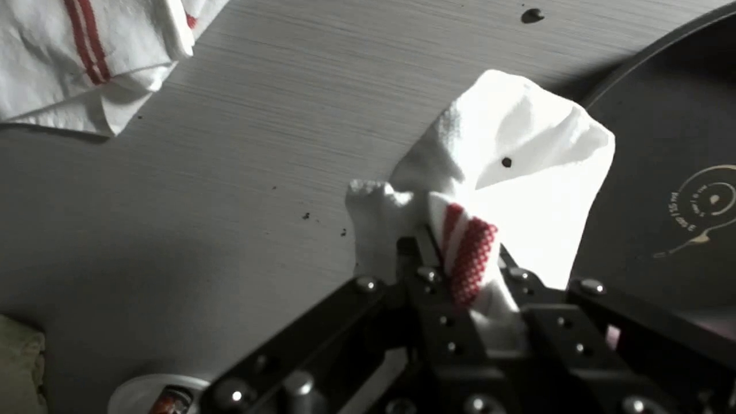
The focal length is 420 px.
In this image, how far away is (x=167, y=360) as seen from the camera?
19.92 inches

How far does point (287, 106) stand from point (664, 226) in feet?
1.076

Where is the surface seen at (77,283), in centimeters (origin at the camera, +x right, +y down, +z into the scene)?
(-32.3, 8.4, 46.9)

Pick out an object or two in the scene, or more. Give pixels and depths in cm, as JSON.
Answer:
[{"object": "towel", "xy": [535, 224], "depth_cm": 17.2}, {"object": "dark pan", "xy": [644, 150], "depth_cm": 32.6}]

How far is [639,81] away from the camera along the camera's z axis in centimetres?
30.6

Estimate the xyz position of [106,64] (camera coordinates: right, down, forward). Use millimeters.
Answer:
(-204, -112, 329)

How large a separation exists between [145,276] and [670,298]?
0.514 m

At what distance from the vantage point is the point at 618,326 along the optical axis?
11.0cm

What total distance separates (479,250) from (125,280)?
0.449m

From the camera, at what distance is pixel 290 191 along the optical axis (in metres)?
0.386

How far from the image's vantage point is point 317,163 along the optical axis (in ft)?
1.215

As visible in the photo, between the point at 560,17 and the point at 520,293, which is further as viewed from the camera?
the point at 560,17

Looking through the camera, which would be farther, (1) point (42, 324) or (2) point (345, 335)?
(1) point (42, 324)

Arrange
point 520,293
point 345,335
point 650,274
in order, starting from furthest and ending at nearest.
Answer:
point 650,274 > point 520,293 > point 345,335

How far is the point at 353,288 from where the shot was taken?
11.8cm

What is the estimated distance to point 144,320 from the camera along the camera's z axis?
1.578 feet

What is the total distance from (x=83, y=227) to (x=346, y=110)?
1.007 feet

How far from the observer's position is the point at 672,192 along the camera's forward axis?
0.337m
